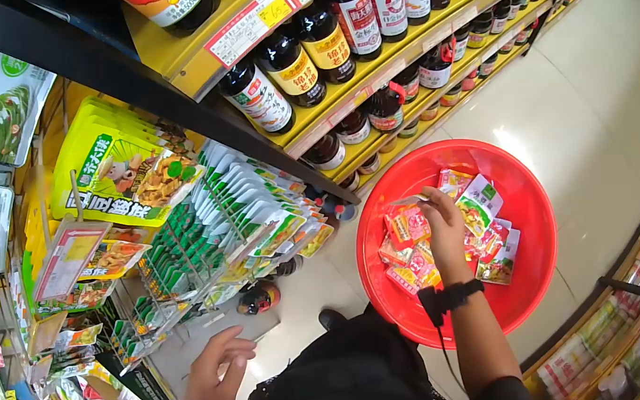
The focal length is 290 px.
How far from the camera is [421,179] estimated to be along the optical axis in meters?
0.79

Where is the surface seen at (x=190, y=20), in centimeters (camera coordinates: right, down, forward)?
(-12.9, -17.6, 22.3)

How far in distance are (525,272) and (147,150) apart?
2.998 ft

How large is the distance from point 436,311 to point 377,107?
482 millimetres

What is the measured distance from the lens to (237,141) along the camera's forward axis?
380 mm

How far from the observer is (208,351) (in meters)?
0.31

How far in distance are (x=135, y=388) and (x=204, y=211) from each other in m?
0.53

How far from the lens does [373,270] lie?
79.3cm

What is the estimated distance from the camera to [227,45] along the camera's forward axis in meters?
0.24

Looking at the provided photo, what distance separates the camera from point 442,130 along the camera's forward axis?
123.1cm

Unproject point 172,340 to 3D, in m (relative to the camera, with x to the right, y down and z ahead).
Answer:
(-0.429, 0.393, 0.679)

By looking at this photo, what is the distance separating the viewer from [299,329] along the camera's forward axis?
1.30 m

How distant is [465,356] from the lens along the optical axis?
33.6 cm

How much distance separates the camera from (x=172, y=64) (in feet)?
0.77

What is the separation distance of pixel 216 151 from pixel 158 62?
228 millimetres

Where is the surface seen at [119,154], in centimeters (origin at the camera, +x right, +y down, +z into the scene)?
(-19.4, -4.6, 22.9)
